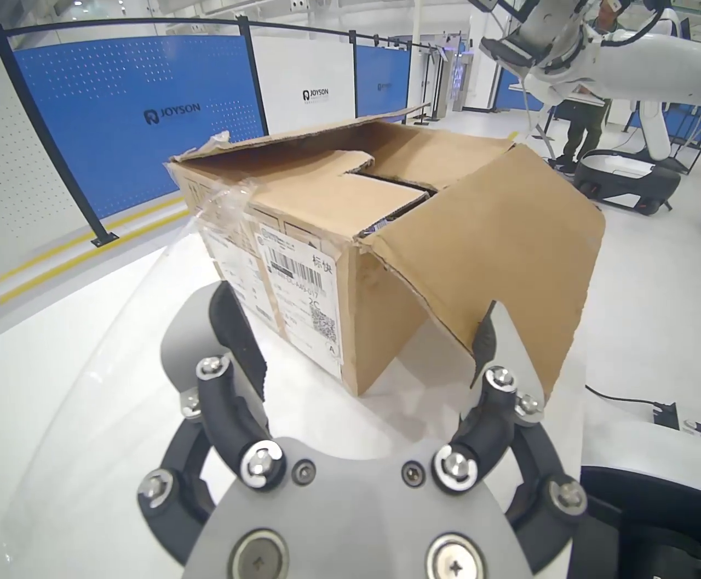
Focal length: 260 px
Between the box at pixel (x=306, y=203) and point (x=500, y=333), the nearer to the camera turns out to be point (x=500, y=333).
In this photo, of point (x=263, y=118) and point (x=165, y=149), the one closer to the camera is point (x=165, y=149).
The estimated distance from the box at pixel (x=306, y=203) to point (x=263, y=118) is two hundred sixty-eight centimetres.
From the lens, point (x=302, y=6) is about three hundred ninety-seven centimetres away.
